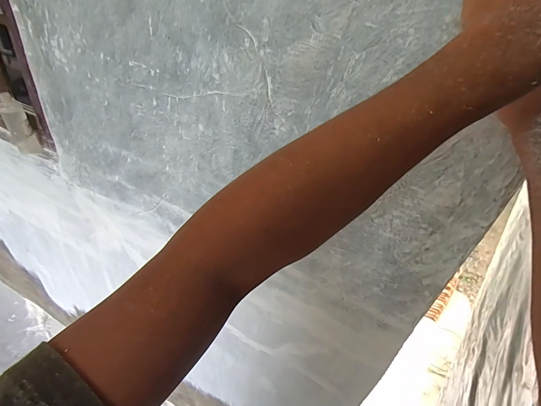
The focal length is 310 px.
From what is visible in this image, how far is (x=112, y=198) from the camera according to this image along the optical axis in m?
0.74

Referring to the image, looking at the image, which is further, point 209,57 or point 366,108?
point 209,57

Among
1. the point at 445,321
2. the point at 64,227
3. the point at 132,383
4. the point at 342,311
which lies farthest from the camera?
the point at 445,321

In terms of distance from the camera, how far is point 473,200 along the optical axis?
38.0cm

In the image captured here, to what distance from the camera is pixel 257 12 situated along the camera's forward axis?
1.273 feet

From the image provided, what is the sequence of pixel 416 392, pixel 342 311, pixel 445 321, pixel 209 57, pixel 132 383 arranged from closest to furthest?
1. pixel 132 383
2. pixel 209 57
3. pixel 342 311
4. pixel 416 392
5. pixel 445 321

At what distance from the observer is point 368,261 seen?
0.49m

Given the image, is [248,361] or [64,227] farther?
[64,227]

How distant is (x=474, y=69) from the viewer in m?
0.18

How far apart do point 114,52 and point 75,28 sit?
8.6 cm

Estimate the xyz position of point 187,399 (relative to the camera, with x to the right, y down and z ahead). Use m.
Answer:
(-0.336, 0.793, 1.245)

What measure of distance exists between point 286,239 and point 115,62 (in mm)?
492

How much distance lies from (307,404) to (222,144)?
2.282ft

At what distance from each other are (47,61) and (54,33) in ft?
0.22

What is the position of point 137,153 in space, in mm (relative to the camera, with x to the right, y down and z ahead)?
(-267, -99, 618)

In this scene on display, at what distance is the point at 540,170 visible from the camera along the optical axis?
26.6cm

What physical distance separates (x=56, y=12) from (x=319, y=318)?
731mm

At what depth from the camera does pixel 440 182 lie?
0.39 meters

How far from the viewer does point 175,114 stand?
52.3cm

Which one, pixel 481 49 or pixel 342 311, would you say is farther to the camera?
pixel 342 311

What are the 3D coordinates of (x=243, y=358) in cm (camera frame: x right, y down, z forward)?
(-7.3, 41.6, 83.4)

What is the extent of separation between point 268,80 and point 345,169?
0.884 feet

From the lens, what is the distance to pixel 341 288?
545 mm
